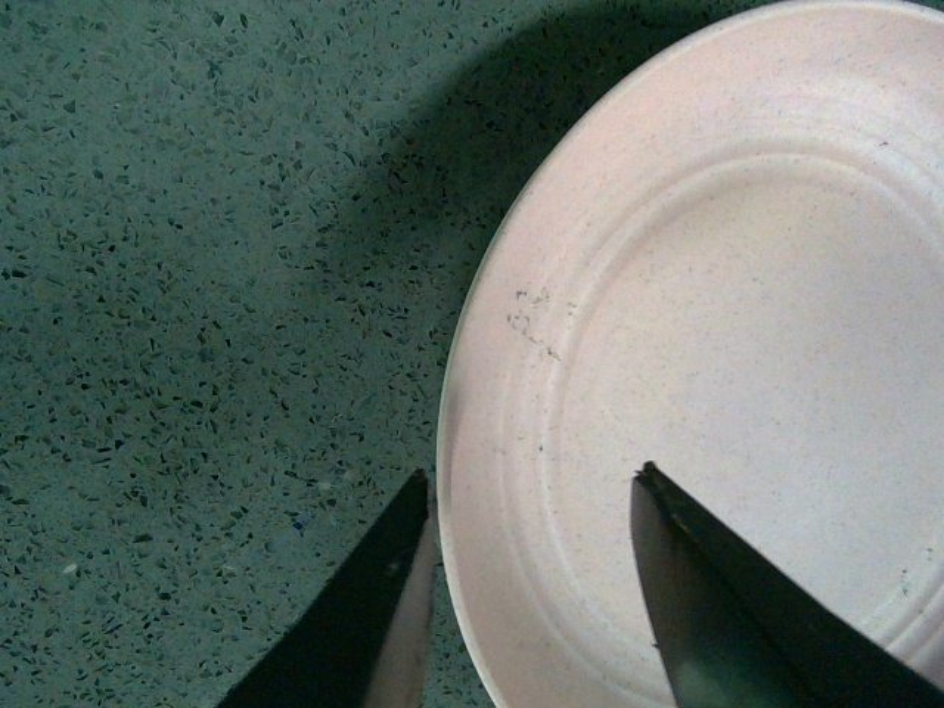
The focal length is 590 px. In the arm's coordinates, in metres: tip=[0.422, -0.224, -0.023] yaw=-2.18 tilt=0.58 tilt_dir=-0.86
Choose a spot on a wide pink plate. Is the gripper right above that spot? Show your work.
Wide pink plate: pixel (739, 338)
Going straight down, the gripper lands at: (476, 455)
Error right in the image: about 0.080 m
Error up in the image: about 0.032 m
Image right, in the arm's axes = (cos(yaw), sin(yaw)) = (cos(-2.18), sin(-2.18)) = (-0.572, -0.820)
Image up, in the arm's axes = (-sin(yaw), cos(yaw)) = (0.820, -0.572)
Move = error right * image right + error up * image up = 0.080 * (-0.572, -0.820) + 0.032 * (0.820, -0.572) = (-0.020, -0.084) m
New position = tip + move = (0.422, -0.224) + (-0.020, -0.084) = (0.402, -0.308) m
Distance to move = sqrt((-0.020)^2 + (-0.084)^2) = 0.086 m
Lined up (within 0.02 m)? 0.086 >= 0.02, so no
